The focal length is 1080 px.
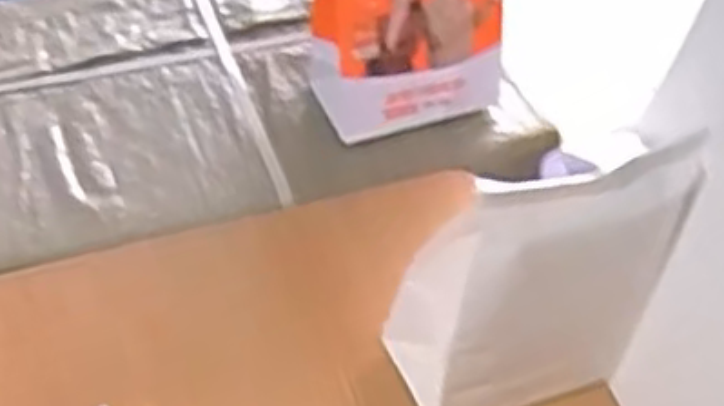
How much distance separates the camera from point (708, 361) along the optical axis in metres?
0.77

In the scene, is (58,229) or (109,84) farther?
(109,84)

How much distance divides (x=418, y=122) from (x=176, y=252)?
24.2 cm

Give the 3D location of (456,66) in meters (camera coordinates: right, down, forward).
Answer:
(0.079, -0.115, 0.915)

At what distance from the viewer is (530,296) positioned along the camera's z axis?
0.68m

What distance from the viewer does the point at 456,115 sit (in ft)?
3.10

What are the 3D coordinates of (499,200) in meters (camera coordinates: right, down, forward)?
(0.078, -0.002, 0.625)

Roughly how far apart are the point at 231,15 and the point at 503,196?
48.3 cm

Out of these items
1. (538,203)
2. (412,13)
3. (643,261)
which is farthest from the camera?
(412,13)

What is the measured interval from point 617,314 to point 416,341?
0.465ft

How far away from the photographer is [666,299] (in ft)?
2.52

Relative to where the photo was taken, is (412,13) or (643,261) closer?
(643,261)

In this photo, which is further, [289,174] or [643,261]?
[289,174]

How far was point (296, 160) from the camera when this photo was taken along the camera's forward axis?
3.123 feet

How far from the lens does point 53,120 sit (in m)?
0.92

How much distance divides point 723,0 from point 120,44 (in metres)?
0.57

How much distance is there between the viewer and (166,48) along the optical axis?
98.7 cm

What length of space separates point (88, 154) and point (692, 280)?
1.594 feet

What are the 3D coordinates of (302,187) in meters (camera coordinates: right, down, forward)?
(-0.053, -0.014, 0.954)

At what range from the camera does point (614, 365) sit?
79.6 centimetres

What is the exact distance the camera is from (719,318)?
75.8 centimetres

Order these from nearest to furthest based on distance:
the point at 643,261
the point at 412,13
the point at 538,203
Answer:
the point at 538,203 < the point at 643,261 < the point at 412,13

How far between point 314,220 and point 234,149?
0.412ft
